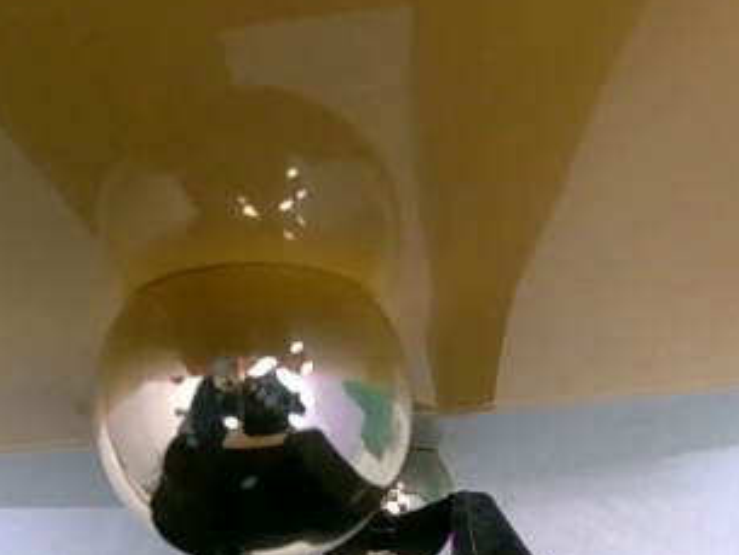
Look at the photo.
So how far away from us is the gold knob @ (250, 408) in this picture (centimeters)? Roughly 8.2 cm.
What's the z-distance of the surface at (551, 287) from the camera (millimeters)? Close to 103 mm.
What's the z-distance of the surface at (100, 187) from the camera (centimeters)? About 8.2 cm.
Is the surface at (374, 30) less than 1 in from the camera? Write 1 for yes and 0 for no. 0
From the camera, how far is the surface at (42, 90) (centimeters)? 7.3 cm, roughly.
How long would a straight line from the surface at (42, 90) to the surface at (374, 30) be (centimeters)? That's roughly 2.5 cm.
